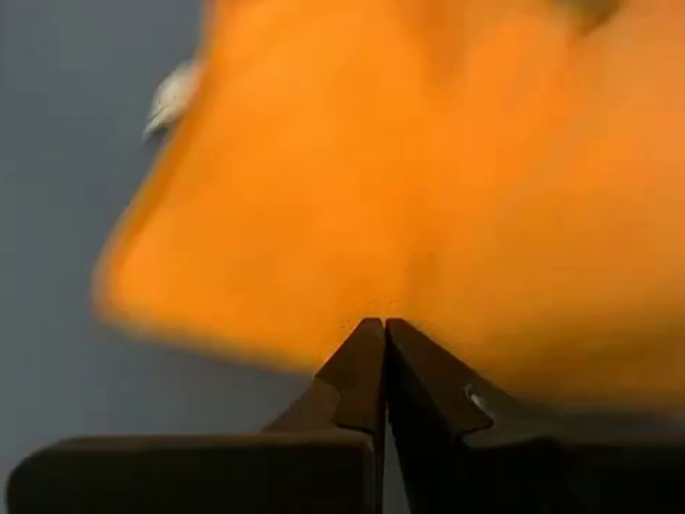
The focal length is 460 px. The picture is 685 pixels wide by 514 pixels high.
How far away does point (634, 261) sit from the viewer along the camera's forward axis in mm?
121

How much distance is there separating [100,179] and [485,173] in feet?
0.499

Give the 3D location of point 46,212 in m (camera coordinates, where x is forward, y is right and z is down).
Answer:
(0.189, -0.123, -0.019)

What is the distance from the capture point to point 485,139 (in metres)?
0.149

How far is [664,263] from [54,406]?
0.613 feet

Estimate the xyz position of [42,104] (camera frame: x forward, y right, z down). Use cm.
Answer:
(21.7, -14.3, -7.2)

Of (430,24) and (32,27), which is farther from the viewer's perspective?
(32,27)

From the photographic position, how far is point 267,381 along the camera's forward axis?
13.5cm

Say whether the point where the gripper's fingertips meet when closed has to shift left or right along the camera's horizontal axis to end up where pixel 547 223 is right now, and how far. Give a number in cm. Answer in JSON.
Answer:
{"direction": "right", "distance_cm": 4.9}

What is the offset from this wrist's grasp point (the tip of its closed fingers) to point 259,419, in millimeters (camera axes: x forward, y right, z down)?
(21, -33, 26)

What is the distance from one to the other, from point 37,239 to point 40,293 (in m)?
0.026

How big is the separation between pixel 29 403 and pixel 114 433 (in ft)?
0.126

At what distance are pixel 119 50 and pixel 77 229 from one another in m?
0.098

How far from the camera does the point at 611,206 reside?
128mm

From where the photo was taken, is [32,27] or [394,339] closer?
[394,339]

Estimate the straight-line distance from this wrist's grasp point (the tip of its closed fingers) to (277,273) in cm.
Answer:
5.1

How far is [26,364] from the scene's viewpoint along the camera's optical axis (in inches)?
6.30

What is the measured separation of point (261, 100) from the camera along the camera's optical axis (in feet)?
0.565

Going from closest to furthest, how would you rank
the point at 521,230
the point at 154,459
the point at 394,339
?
the point at 154,459, the point at 394,339, the point at 521,230

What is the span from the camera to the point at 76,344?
0.158 m

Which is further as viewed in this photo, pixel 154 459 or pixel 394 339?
pixel 394 339

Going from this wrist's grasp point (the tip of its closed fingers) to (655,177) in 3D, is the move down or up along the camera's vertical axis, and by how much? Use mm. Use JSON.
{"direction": "up", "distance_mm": 42}

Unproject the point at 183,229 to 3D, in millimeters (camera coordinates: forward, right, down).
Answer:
(162, -56, -10)

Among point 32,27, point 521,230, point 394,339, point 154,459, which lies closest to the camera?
point 154,459

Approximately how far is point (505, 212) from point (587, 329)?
0.129ft

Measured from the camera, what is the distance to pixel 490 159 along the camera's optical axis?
0.477 ft

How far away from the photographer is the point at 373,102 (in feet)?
0.534
